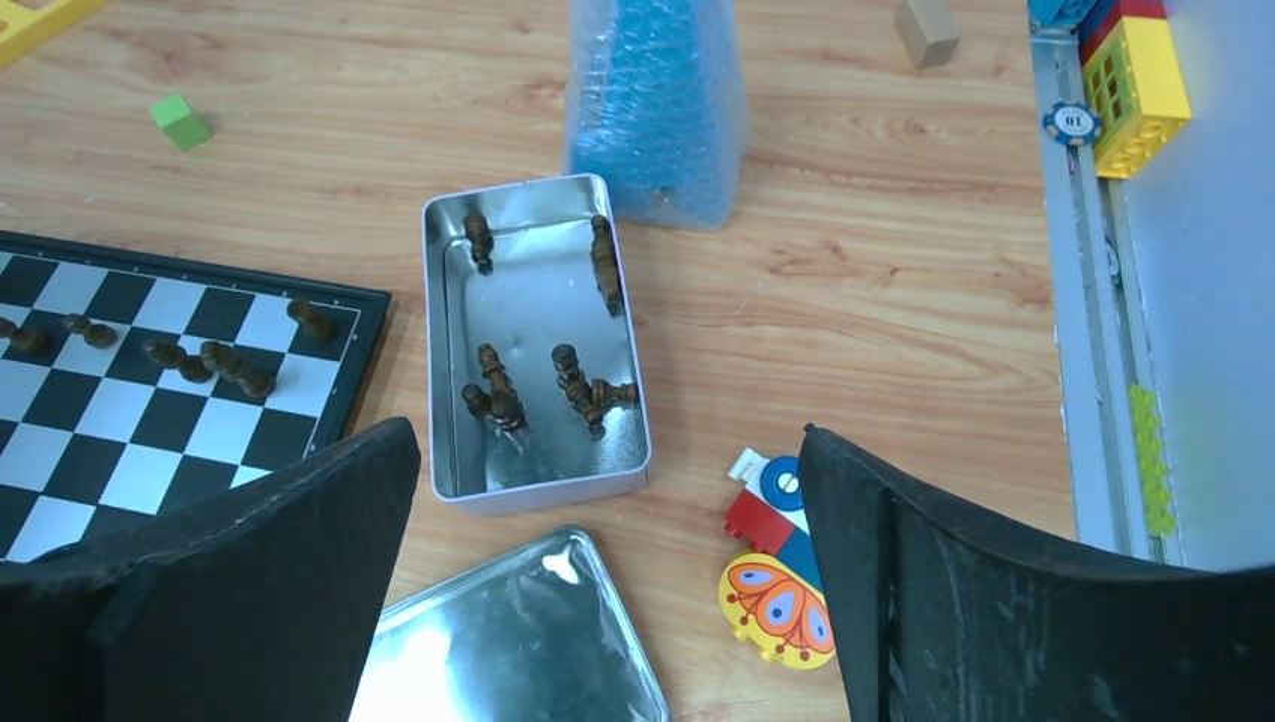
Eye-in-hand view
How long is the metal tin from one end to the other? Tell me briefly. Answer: Looks like 7.8 inches.
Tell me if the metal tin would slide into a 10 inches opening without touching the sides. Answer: yes
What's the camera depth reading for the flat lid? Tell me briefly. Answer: Around 13.5 inches.
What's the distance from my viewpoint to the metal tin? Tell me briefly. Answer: Around 15.3 inches.
